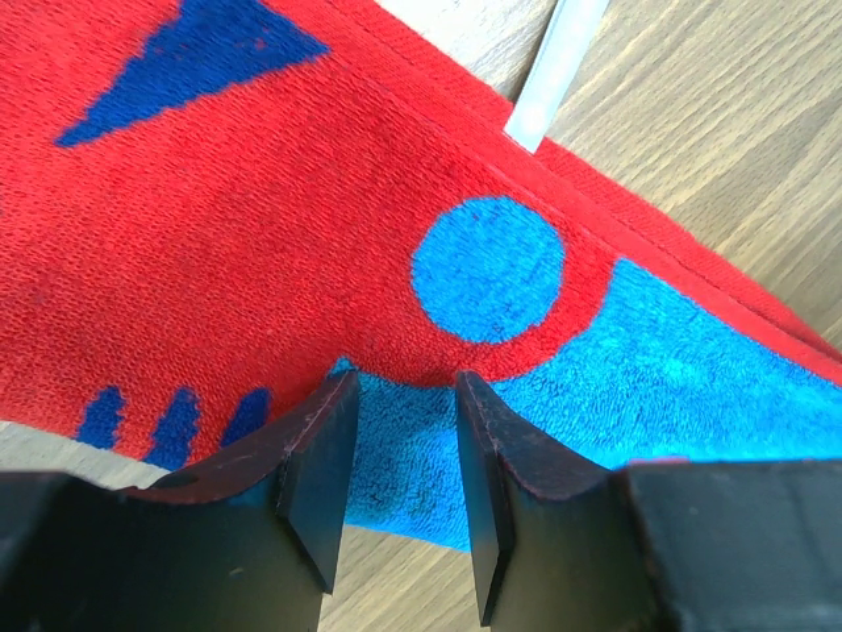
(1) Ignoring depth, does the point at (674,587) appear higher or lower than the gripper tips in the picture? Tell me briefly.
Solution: The point at (674,587) is lower in the picture.
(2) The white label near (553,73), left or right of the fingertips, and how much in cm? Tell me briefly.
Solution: 4.2cm right, more or less.
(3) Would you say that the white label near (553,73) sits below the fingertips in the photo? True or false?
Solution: False.
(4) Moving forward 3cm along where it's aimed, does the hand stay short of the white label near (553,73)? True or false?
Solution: true
